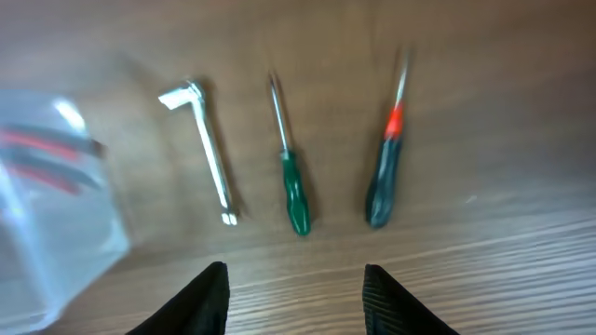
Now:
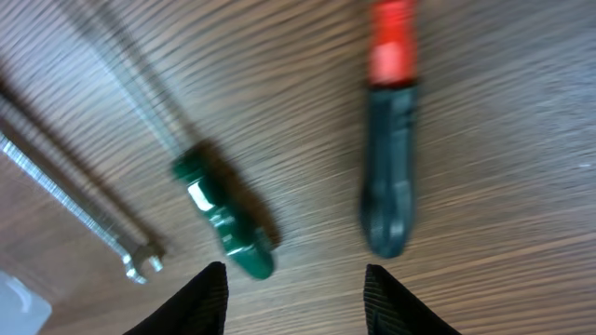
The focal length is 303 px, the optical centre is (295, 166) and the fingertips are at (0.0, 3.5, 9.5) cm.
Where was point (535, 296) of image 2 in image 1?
[453, 287]
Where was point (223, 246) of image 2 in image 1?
[288, 208]
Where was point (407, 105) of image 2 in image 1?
[395, 151]
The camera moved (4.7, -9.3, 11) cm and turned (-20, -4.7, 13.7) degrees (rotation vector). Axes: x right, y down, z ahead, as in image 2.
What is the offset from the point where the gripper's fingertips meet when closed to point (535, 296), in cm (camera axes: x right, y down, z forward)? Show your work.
Same point in image 1: (453, 287)
Lens distortion: small
Corrected for the turn = (453, 287) rotated by (20, 4.7, -13.7) degrees = (488, 137)
Shift in y = 137 - 296 = -159 px
Pixels from centre = 137 - 166 = -29 px
Depth = (focal length × move down - pixels from centre × move ahead) / shift = (303 × (-9.3) - (-29) × 11) / (-159) = (-2817.9 - (-319)) / (-159) = -2498.9 / (-159) = 15.7 cm
Right of the camera ≈ 12.6 cm
Down from the camera ≈ 6.8 cm
From the fingertips = (right, down, depth) - fingertips = (12.6, 6.8, 15.7) - (0.0, 3.5, 9.5) = (12.6, 3.3, 6.2) cm
Between the fingers? no
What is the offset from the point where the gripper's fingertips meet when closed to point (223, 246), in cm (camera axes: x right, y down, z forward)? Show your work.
Same point in image 1: (288, 208)
Lens distortion: small
Corrected for the turn = (288, 208) rotated by (20, 4.7, -13.7) degrees = (310, 99)
Shift in y = 99 - 246 = -147 px
Pixels from centre = 99 - 166 = -67 px
Depth = (focal length × move down - pixels from centre × move ahead) / shift = (303 × (-9.3) - (-67) × 11) / (-147) = (-2817.9 - (-737)) / (-147) = -2080.9 / (-147) = 14.2 cm
Right of the camera = (x - centre x) × depth / focal length = (223 - 295) × 14.2 / 303 = -3.4 cm
Down from the camera = (y - centre y) × depth / focal length = (246 - 166) × 14.2 / 303 = 3.7 cm
From the fingertips = (right, down, depth) - fingertips = (-3.4, 3.7, 14.2) - (0.0, 3.5, 9.5) = (-3.4, 0.2, 4.7) cm
Between the fingers? no
